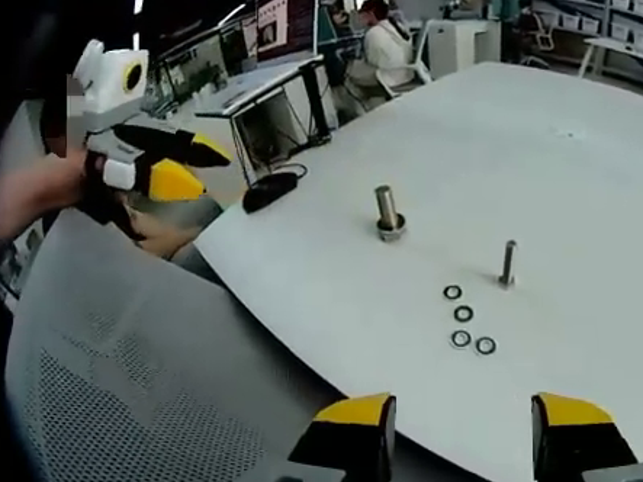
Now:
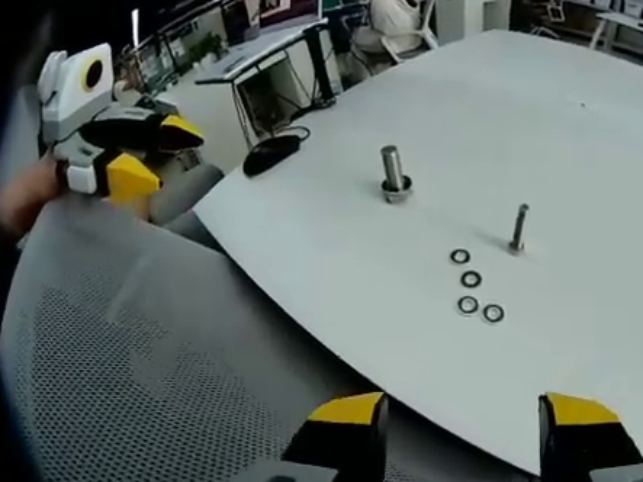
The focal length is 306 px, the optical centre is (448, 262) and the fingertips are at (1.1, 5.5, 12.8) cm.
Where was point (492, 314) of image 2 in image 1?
[484, 346]
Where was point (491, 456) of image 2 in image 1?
out of view
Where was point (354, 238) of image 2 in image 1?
[350, 275]
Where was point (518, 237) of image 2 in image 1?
[508, 272]
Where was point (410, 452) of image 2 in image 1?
[406, 479]
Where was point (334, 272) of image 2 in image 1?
[331, 308]
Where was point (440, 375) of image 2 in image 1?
[434, 405]
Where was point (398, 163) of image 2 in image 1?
[392, 201]
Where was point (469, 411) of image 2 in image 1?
[464, 439]
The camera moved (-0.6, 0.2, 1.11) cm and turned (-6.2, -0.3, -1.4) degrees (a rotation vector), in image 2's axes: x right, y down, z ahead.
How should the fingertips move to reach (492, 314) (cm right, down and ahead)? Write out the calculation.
In image 1: (484, 346)
Lens distortion: small
Corrected for the turn = (484, 346) rotated by (6.2, 0.3, 1.4) degrees = (483, 312)
Disparity in x = 483 − 492 = -9 px, too small to triangulate
Depth ≈ 26.9 cm
Right of the camera = (x − centre x) × depth ÷ focal length = (492 − 448) × 26.9 ÷ 306 = 3.9 cm
Down from the camera = (y − centre y) × depth ÷ focal length = (314 − 262) × 26.9 ÷ 306 = 4.6 cm
From the fingertips = (right, down, depth) − fingertips = (3.9, 4.6, 26.9) − (1.1, 5.5, 12.8) = (2.8, -0.9, 14.1) cm
Would the fingertips close on that exact spot? no
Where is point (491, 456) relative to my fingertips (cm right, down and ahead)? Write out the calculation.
In image 1: out of view, so can't triangulate
Depth ≈ 20.1 cm
Right of the camera ≈ 3.3 cm
Down from the camera ≈ 15.1 cm
From the fingertips = (right, down, depth) − fingertips = (3.3, 15.1, 20.1) − (1.1, 5.5, 12.8) = (2.2, 9.6, 7.3) cm
Would the fingertips close on that exact spot? no
